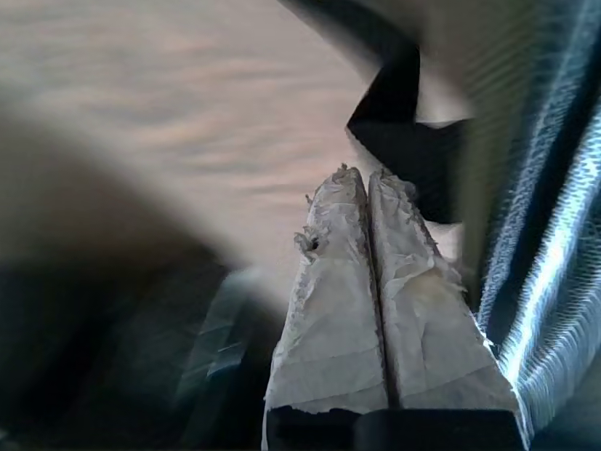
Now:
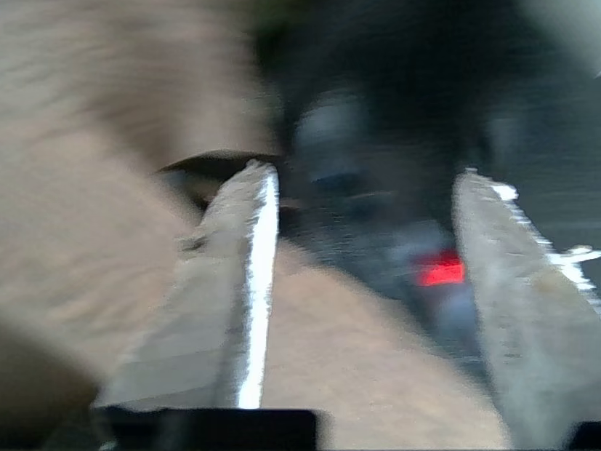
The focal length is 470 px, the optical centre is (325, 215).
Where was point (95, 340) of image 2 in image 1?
[195, 172]
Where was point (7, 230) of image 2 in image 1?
out of view
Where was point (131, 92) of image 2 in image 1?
out of view
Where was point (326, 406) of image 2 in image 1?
hidden
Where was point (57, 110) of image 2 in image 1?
out of view
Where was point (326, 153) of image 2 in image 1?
out of view
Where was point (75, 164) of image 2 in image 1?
out of view
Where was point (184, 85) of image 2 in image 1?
out of view
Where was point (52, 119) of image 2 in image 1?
out of view
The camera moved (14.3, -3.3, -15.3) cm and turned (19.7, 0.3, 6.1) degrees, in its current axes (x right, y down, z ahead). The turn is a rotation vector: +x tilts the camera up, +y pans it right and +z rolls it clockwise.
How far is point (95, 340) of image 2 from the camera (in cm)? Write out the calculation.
Same point in image 1: (195, 172)
Lens distortion: small
Without the rotation = (195, 172) rotated by (-19.7, -0.3, -6.1) degrees = (193, 351)
Parallax in x = 193 - 95 = 98 px
Pixels from centre = 193 - 325 = -132 px
Depth = (focal length * move right - pixels from centre * move ahead) / parallax = (470 * 14.3 - (-132) * (-15.3)) / 98 = (6721 - 2019.6) / 98 = 4701.4 / 98 = 48.0 cm
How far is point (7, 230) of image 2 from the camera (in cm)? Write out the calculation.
Same point in image 1: out of view, so can't triangulate
Depth by eye ~ 40.7 cm
